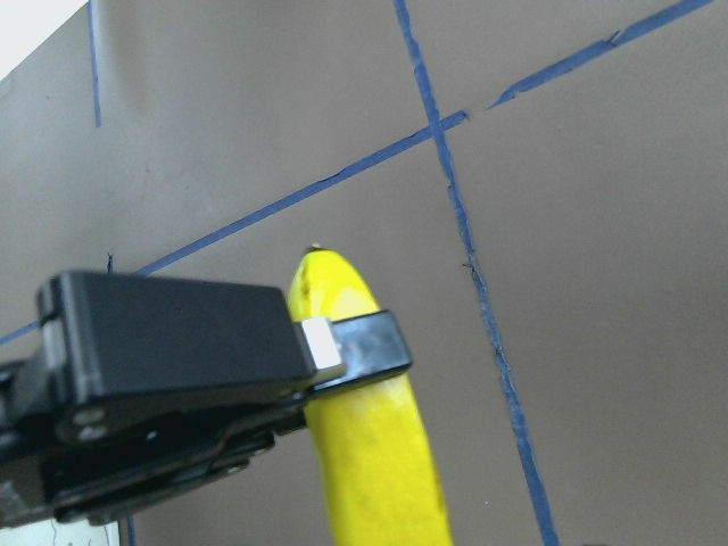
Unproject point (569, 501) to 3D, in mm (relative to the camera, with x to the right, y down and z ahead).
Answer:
(124, 139, 319)

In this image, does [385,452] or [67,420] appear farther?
[385,452]

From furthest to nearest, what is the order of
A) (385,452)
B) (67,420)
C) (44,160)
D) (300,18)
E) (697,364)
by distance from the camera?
1. (44,160)
2. (300,18)
3. (697,364)
4. (385,452)
5. (67,420)

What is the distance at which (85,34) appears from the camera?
2.235 feet

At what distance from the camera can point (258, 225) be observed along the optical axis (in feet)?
1.575

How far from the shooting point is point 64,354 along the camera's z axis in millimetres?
95

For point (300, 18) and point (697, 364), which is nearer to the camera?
point (697, 364)

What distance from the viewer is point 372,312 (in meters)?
0.143

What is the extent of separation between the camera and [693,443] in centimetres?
29.1

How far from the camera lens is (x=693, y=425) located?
29.3 centimetres

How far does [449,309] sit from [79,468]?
285 millimetres

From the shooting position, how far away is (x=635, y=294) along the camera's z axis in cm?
31.6

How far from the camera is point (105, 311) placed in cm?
10.1

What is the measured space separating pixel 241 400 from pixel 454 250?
0.279 m

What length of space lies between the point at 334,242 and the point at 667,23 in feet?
0.896

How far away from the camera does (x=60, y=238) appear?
2.119 ft

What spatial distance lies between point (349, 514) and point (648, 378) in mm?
243

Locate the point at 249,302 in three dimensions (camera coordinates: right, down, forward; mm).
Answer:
(-27, 7, 123)

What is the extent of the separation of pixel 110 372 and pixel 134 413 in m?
0.012

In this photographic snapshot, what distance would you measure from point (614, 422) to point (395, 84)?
0.294 metres

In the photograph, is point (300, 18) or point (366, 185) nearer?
point (366, 185)

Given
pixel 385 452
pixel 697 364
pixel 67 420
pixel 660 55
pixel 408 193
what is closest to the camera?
pixel 67 420

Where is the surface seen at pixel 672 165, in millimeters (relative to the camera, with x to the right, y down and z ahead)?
(185, -64, 316)
